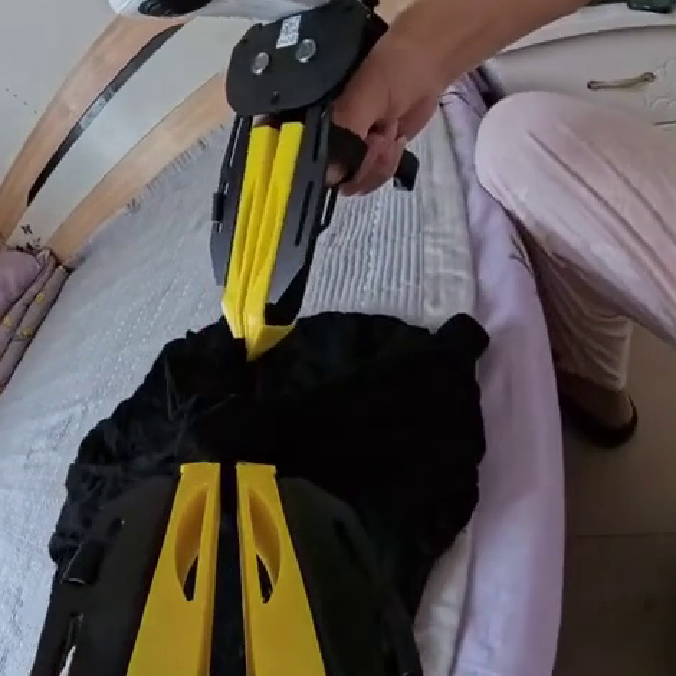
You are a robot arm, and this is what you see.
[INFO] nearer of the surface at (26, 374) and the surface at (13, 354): the surface at (26, 374)
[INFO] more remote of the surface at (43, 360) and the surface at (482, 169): the surface at (43, 360)
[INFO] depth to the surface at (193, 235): 923 millimeters
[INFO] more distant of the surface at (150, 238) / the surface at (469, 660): the surface at (150, 238)
